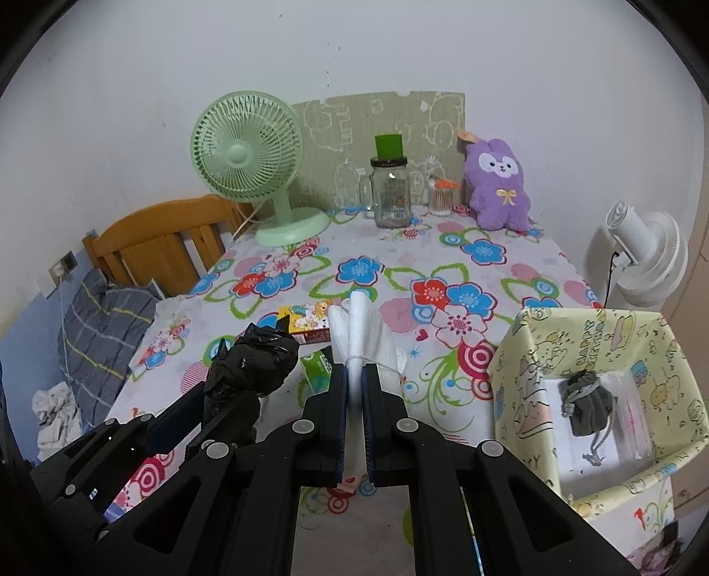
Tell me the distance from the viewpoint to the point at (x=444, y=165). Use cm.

That's 56 cm.

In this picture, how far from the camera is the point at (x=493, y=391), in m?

0.22 m from the camera.

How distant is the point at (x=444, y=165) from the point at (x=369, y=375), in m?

Somewhere around 0.61 m.

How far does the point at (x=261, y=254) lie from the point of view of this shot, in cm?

52 cm, roughly.

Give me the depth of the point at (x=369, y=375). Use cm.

Estimated at 11 cm.

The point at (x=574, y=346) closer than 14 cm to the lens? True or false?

false

